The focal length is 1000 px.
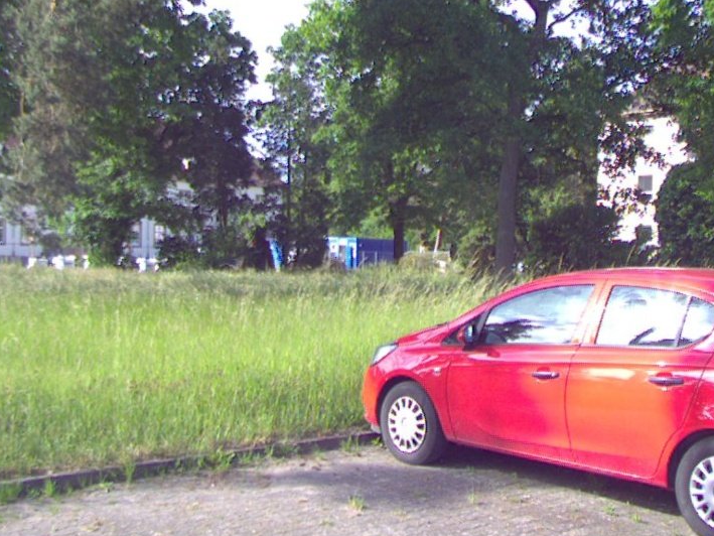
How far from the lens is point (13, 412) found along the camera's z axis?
280 inches

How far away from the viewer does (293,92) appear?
5207 centimetres

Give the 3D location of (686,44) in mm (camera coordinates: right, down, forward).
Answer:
(8897, -5782, 26949)

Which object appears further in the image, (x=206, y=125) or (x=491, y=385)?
(x=206, y=125)

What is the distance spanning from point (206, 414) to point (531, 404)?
2.62 metres

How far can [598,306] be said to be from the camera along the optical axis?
6337mm

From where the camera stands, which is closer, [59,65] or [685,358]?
[685,358]

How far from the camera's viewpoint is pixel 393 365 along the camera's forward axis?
24.7 ft

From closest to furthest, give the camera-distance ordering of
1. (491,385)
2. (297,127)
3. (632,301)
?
(632,301) < (491,385) < (297,127)

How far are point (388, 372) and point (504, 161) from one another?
24678 millimetres

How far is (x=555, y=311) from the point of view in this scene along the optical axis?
813cm

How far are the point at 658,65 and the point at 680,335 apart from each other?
2559 centimetres

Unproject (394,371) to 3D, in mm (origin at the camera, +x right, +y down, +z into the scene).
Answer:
(283, 747, 7513)

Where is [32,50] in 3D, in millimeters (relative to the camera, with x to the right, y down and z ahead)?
(-6853, -4412, 21020)

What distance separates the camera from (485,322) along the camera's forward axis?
6.86m

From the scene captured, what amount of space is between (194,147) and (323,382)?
151 feet

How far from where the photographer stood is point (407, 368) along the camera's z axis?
741 centimetres

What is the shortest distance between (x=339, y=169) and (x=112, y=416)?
2112 inches

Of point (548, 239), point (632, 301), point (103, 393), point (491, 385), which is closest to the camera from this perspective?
point (632, 301)

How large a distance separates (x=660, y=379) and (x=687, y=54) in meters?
22.7

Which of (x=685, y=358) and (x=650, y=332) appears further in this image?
(x=650, y=332)

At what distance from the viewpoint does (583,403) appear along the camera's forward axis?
6.22m

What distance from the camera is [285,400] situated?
8.15 meters
